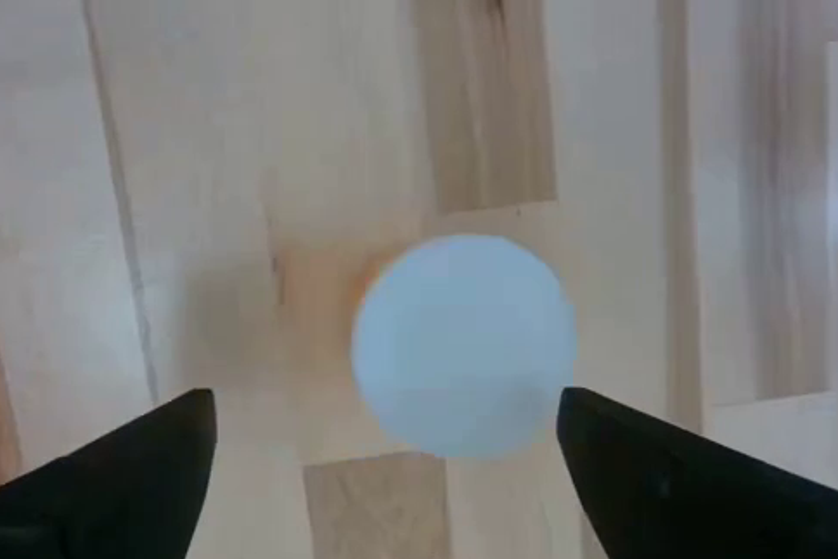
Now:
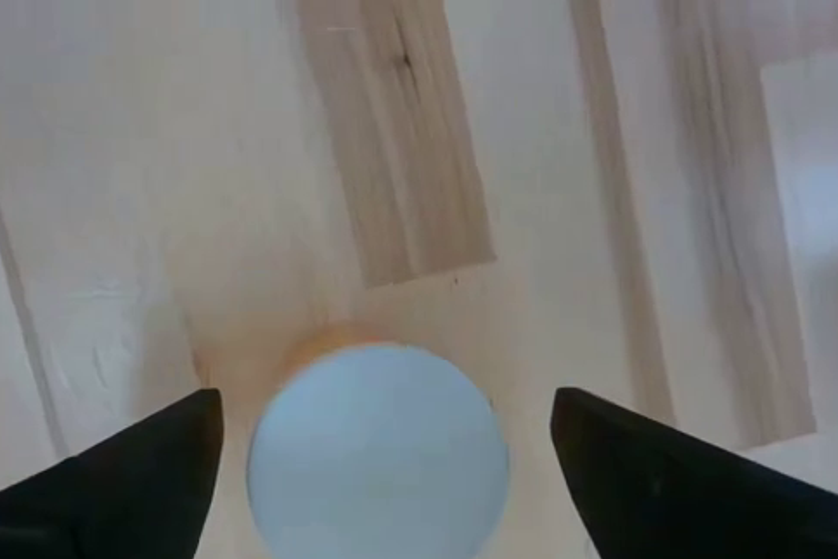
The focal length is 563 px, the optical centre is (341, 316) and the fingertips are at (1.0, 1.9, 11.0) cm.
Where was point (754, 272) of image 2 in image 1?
[792, 239]
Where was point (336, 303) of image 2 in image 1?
[410, 224]
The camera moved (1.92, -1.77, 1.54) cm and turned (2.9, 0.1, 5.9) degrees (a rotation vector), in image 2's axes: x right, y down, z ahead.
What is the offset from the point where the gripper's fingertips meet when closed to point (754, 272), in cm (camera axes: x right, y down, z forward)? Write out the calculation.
Match in image 1: (792, 239)
Lens distortion: small
Without the rotation = (792, 239) rotated by (-2.9, -0.1, -5.9) degrees = (778, 223)
Disparity in y = 223 − 272 = -49 px
Pixels from centre = 223 − 316 = -93 px
Depth = (focal length × move down − pixels from centre × move ahead) / disparity = (563 × (-1.77) − (-93) × 1.54) / (-49) = (-996.51 − (-143.22)) / (-49) = -853.29 / (-49) = 17.4 cm
Right of the camera = (x − centre x) × depth / focal length = (754 − 341) × 17.4 / 563 = 12.8 cm
Down from the camera = (y − centre y) × depth / focal length = (272 − 316) × 17.4 / 563 = -1.4 cm
Offset = (right, down, depth) − fingertips = (12.8, -1.4, 17.4) − (1.0, 1.9, 11.0) = (11.8, -3.3, 6.4) cm
Between the fingers? no
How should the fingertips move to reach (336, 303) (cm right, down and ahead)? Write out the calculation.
Match in image 1: (410, 224)
Lens distortion: small
Without the rotation = (410, 224) rotated by (-2.9, -0.1, -5.9) degrees = (400, 247)
Disparity in x = 400 − 336 = 64 px
Pixels from centre = 400 − 341 = 59 px
Depth = (focal length × move right − pixels from centre × move ahead) / disparity = (563 × 1.92 − 59 × 1.54) / 64 = (1080.96 − 90.86) / 64 = 990.1 / 64 = 15.5 cm
Right of the camera = (x − centre x) × depth / focal length = (336 − 341) × 15.5 / 563 = -0.1 cm
Down from the camera = (y − centre y) × depth / focal length = (303 − 316) × 15.5 / 563 = -0.4 cm
Offset = (right, down, depth) − fingertips = (-0.1, -0.4, 15.5) − (1.0, 1.9, 11.0) = (-1.1, -2.3, 4.5) cm
Between the fingers? no
